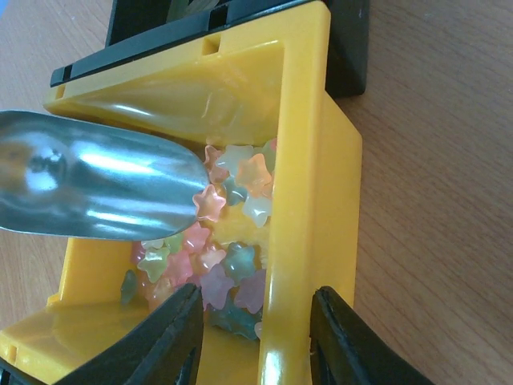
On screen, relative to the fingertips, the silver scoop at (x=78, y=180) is higher.
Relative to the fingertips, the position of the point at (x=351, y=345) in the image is lower.
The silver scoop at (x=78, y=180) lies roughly 10.0 cm from the fingertips.
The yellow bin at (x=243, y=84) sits 7.1 cm from the gripper's fingertips.
